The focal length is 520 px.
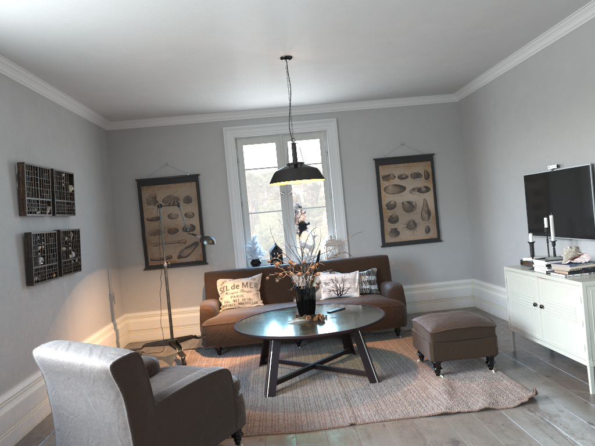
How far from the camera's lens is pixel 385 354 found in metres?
4.80

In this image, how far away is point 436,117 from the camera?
21.8ft

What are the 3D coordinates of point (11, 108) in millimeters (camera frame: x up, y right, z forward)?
(858, -2216, 3991)

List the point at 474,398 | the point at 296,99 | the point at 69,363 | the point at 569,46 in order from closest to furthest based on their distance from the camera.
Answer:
the point at 69,363 < the point at 474,398 < the point at 569,46 < the point at 296,99

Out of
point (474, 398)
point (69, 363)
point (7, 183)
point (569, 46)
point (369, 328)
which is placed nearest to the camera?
point (69, 363)

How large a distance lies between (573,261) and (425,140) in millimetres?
3186

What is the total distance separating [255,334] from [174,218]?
2.83m

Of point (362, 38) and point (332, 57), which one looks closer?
point (362, 38)

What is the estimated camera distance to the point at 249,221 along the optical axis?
654 centimetres

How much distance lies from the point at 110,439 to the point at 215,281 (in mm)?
3317

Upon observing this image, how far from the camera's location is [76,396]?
2707mm

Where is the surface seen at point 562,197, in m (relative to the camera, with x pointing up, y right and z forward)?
(0.19, 2.28, 4.42)

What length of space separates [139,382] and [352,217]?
440 cm

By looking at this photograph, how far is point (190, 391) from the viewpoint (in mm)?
2752

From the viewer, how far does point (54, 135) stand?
15.7 ft

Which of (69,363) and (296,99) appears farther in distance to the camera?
(296,99)

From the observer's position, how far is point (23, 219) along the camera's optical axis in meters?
4.02

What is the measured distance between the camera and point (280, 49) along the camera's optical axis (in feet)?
13.8

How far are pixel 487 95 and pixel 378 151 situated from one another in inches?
57.2

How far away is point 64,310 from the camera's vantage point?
15.2 ft

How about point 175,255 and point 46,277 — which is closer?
point 46,277

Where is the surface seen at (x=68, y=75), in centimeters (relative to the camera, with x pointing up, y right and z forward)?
(122, -194, 435)

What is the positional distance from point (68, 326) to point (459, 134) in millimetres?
5048
